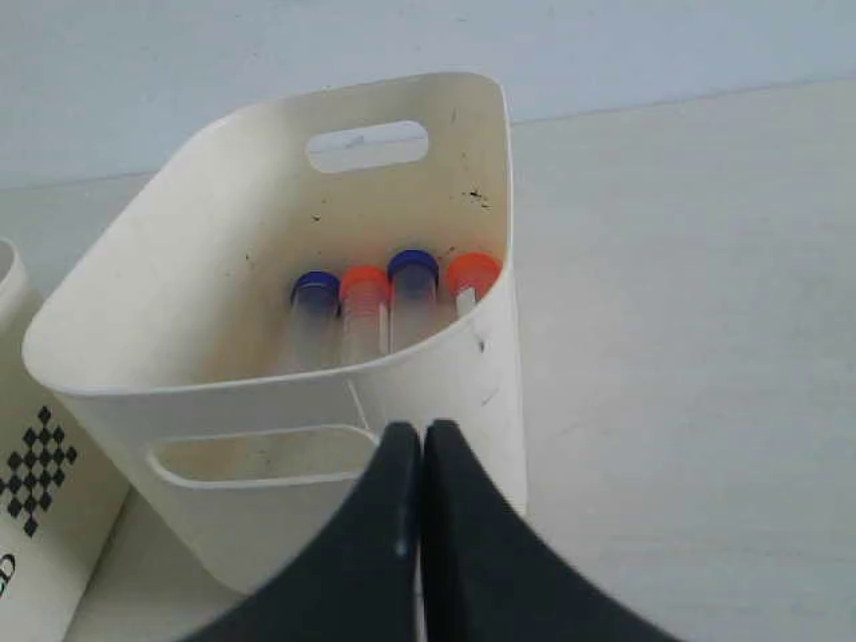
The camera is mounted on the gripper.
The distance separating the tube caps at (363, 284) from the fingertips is 12.5 inches.
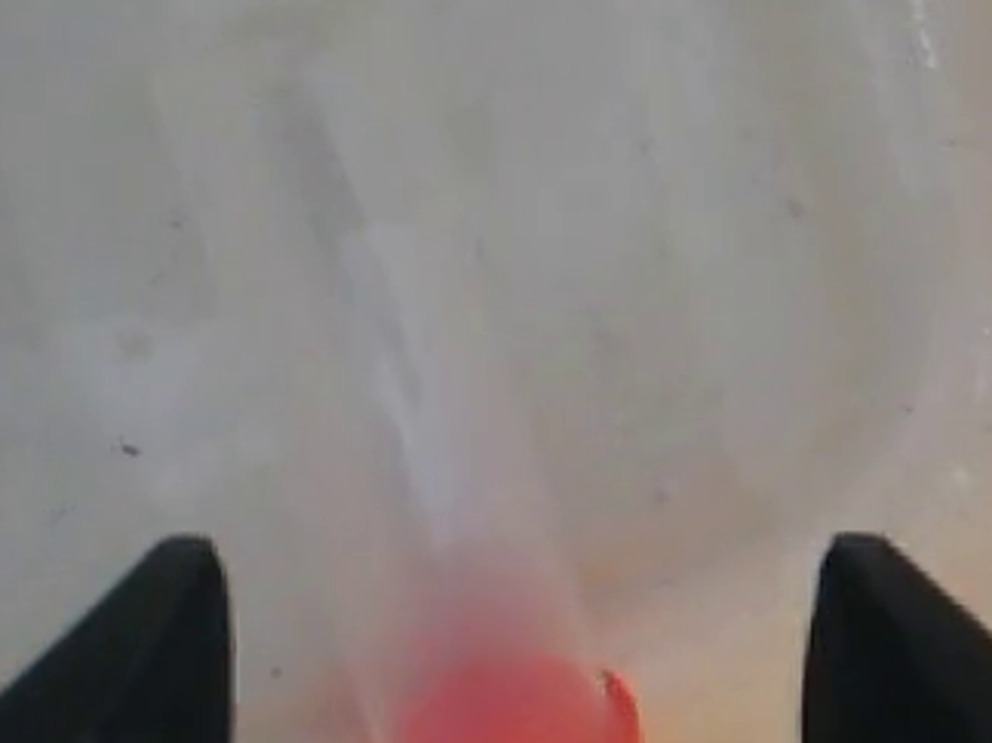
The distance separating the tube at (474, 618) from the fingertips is 3.0 inches.
